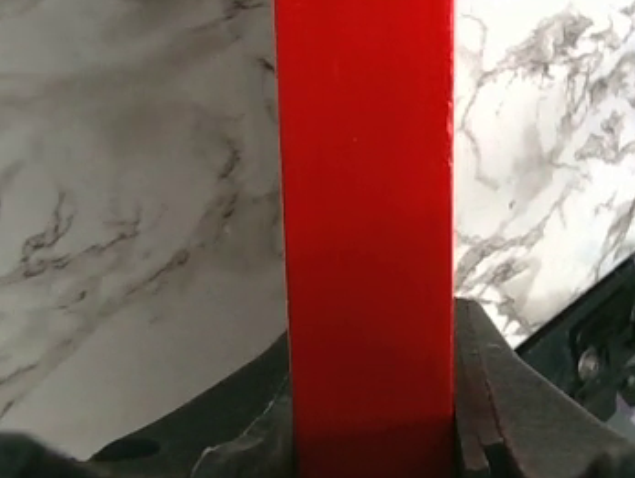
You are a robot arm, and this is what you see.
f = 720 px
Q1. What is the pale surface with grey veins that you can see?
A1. A marble-patterned surface

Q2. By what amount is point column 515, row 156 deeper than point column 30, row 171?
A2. 18.1 cm.

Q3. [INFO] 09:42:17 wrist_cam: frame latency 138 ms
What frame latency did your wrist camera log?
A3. 138 ms

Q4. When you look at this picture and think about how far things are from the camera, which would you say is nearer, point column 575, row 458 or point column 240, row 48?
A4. Point column 575, row 458.

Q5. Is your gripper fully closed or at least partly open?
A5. It is at least partly open, with its jaws apart on either side of an object.

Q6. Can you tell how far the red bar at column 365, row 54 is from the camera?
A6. 7.7 cm.

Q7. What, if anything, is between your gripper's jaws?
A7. A long, plain red bar or box-shaped object is between the jaws.

